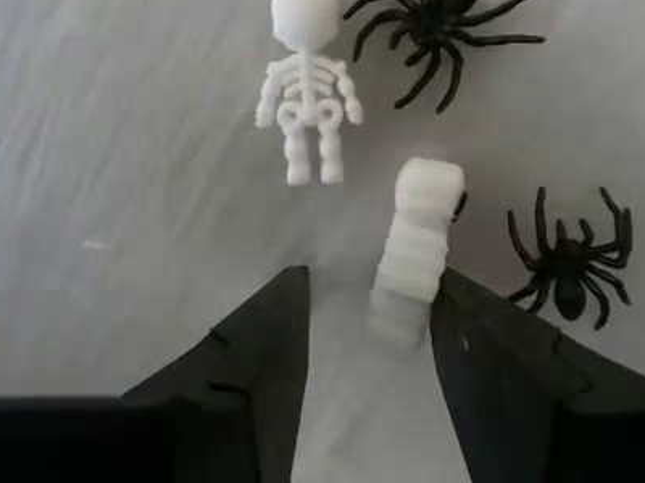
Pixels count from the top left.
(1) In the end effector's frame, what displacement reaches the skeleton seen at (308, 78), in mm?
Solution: left 12, up 44, back 7
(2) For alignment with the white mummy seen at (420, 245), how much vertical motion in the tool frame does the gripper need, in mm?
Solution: up 15
